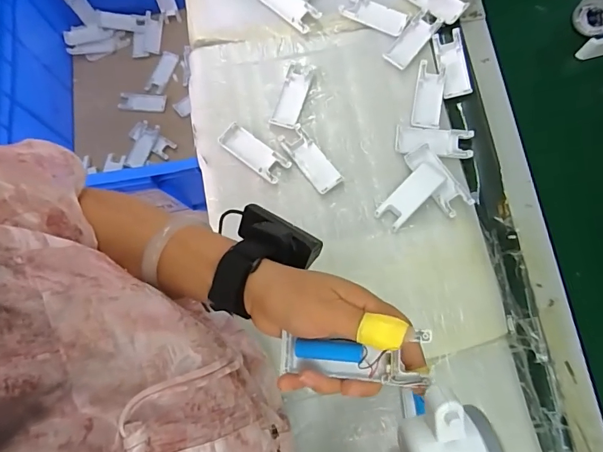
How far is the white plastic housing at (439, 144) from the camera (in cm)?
58.4
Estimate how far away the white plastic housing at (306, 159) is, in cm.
58.9
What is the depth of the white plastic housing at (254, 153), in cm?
58.8
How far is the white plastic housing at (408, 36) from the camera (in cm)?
62.3
